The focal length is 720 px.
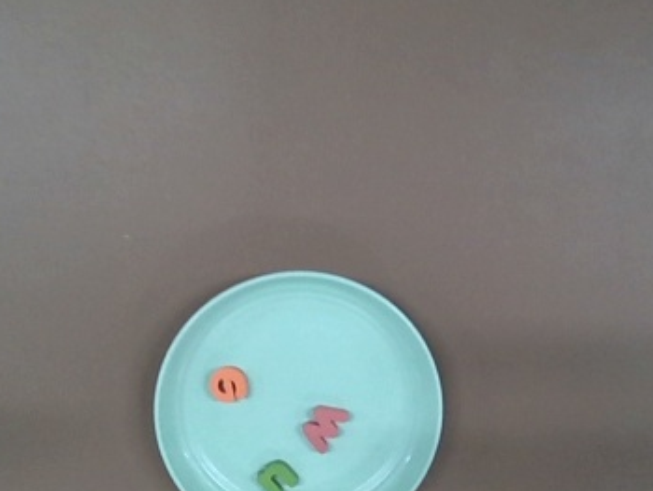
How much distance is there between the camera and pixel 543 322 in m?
0.514

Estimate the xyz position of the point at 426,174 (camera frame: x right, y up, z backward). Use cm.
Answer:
(6.9, 4.8, -50.5)

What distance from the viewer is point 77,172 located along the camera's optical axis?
1.635 feet

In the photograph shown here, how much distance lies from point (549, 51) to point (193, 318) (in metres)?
0.300

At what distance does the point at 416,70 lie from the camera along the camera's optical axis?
0.500 meters

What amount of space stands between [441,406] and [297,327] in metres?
0.114

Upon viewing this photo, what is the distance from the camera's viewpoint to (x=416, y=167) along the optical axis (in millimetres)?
504

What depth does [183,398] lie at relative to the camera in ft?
1.635

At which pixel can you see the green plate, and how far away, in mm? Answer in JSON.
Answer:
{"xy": [375, 350], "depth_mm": 506}

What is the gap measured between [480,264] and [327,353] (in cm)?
12.5

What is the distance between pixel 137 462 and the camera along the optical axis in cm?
51.4

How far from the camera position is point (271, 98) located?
1.634 feet

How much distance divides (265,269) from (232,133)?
0.095 metres

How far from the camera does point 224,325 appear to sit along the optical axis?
0.497 meters

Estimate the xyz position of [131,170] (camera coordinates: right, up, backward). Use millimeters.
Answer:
(-132, 49, -499)
